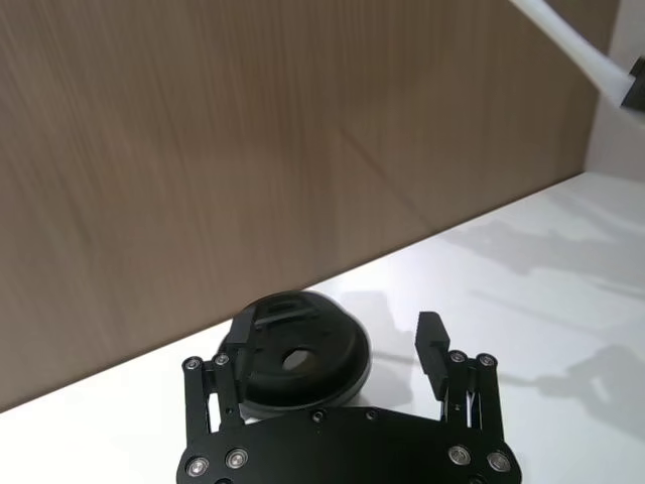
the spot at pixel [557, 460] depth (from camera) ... 0.263 m.
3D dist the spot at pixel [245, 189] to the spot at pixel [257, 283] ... 0.104 m.
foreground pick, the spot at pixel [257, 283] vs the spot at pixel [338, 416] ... The spot at pixel [338, 416].
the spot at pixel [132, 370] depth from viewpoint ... 0.364 m.
